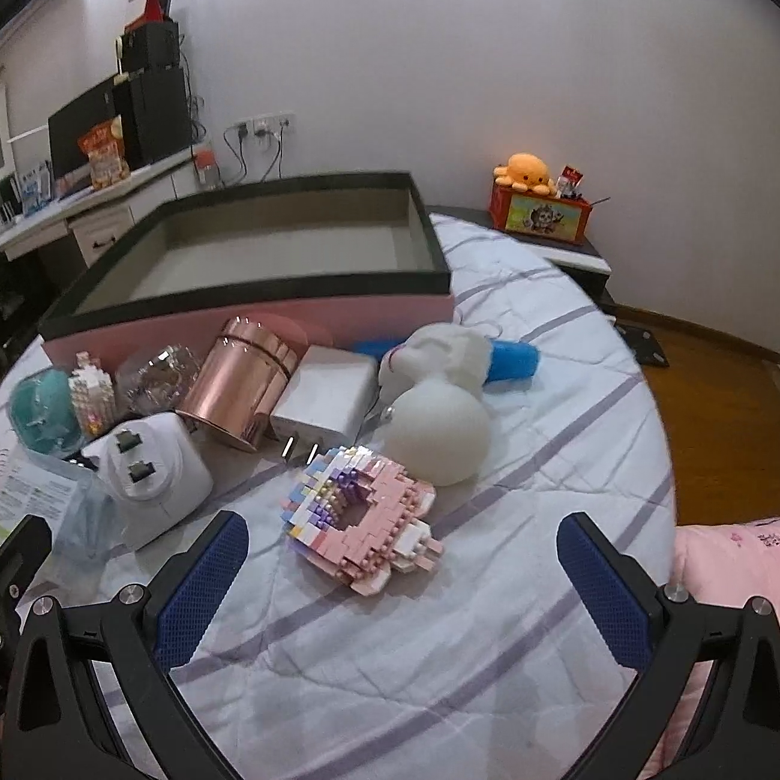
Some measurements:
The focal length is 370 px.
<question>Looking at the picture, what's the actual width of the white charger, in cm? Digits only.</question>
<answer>4.1</answer>
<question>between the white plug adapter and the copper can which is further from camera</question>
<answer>copper can</answer>
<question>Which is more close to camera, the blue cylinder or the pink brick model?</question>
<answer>pink brick model</answer>
